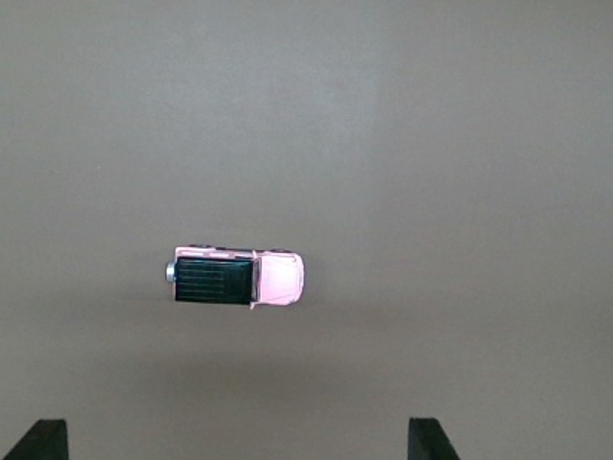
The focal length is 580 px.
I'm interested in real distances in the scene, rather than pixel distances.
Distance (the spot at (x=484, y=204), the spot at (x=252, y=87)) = 264mm
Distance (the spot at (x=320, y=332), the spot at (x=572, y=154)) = 316mm
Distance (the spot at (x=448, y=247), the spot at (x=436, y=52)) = 197mm
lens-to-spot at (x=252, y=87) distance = 566mm
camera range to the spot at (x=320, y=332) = 595mm
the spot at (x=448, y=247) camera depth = 599mm
